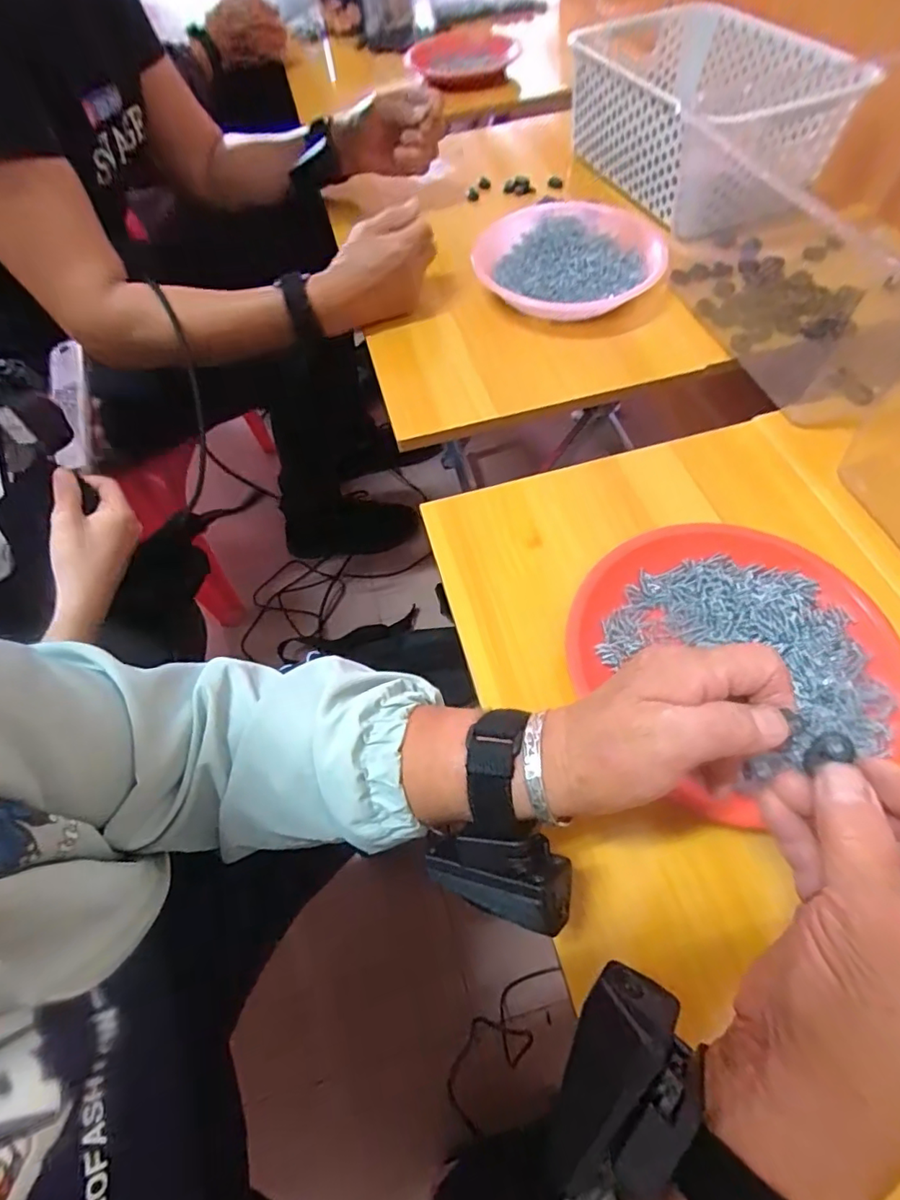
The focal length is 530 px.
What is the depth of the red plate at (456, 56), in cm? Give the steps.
Opposite edges: (405, 59), (520, 53)
Actual size ≈ 19.3 cm
Size in pixels = √((520 − 405)² + (59 − 53)²) = 115 px
Depth = focal length × actual size ÷ size in pixels = 530 × 19.3 ÷ 115 = 88.9 cm
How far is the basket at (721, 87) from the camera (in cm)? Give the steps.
Opposite edges: (572, 75), (884, 75)
Actual size ≈ 36.2 cm
Size in pixels = 884 − 572 = 312 px
Depth = focal length × actual size ÷ size in pixels = 530 × 36.2 ÷ 312 = 61.5 cm
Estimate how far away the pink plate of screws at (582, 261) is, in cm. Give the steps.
Opposite edges: (471, 258), (669, 258)
Actual size ≈ 21.1 cm
Size in pixels = 669 − 471 = 198 px
Depth = focal length × actual size ÷ size in pixels = 530 × 21.1 ÷ 198 = 56.5 cm
